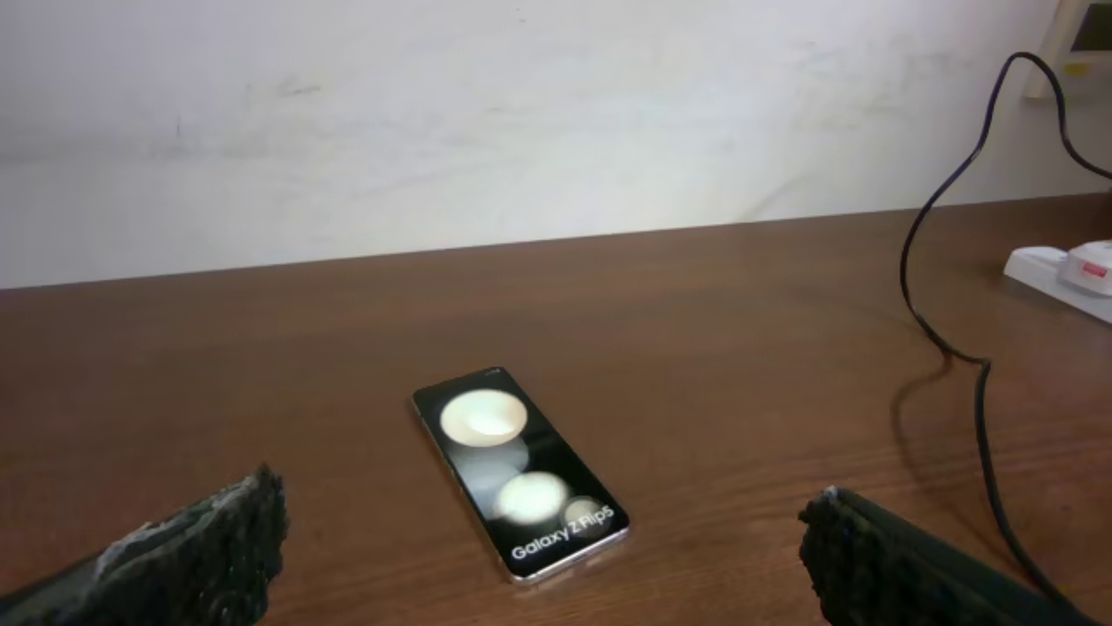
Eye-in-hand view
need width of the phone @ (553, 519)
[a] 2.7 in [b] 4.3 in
[a] 2.7 in

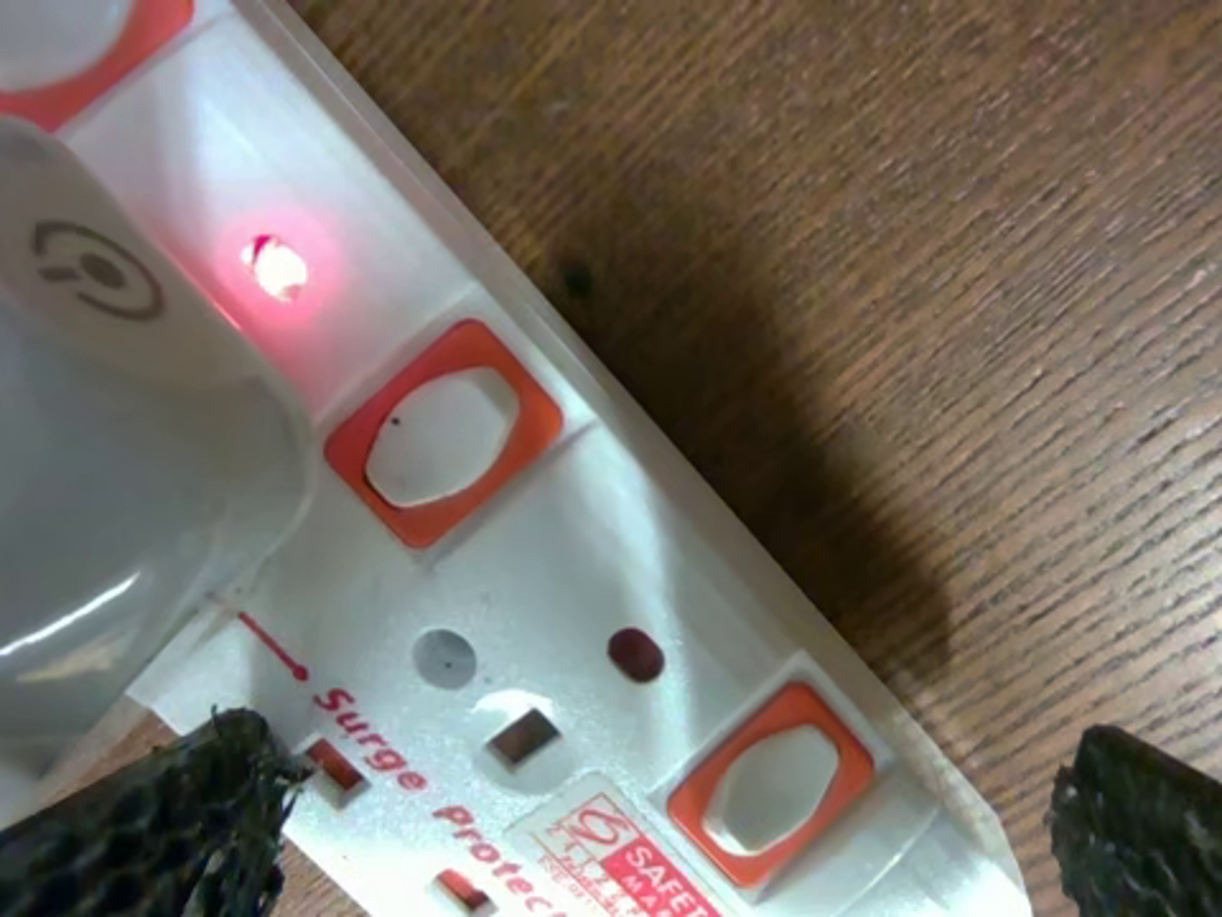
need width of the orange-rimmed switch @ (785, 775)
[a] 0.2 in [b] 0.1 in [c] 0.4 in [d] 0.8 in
[d] 0.8 in

